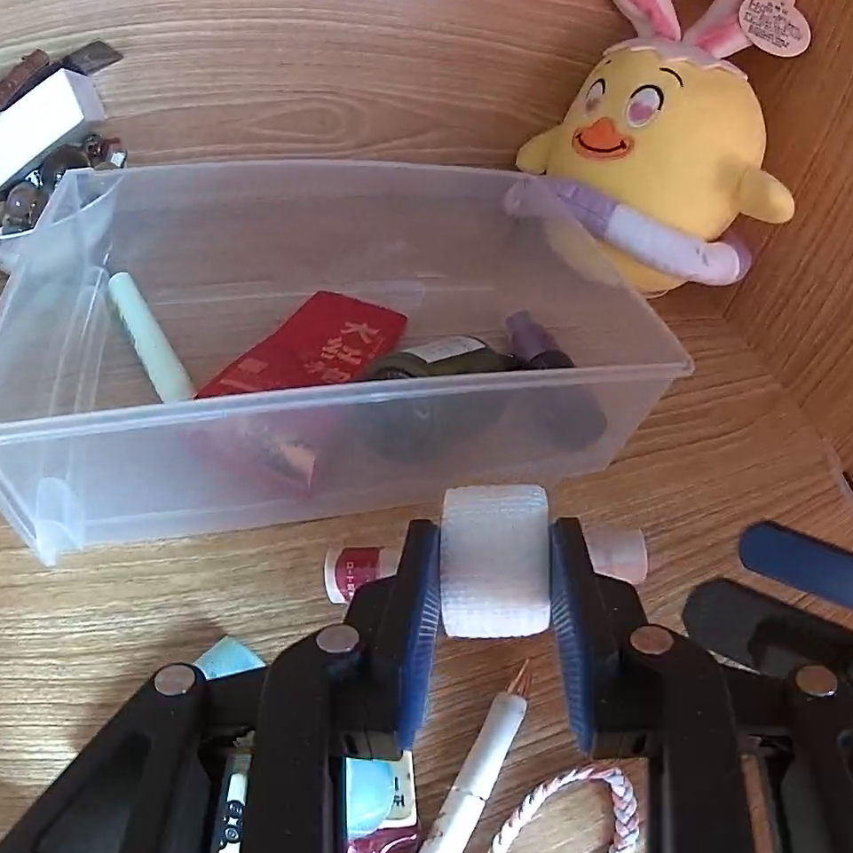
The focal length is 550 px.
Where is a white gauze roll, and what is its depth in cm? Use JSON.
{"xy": [494, 564], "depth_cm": 12.1}
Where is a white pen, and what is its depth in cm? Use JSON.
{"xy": [445, 844], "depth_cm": 12.3}
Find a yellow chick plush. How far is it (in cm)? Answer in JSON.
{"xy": [662, 131], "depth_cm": 28.2}
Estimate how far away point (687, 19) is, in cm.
33.9
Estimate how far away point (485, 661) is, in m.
0.180
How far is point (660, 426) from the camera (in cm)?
29.4
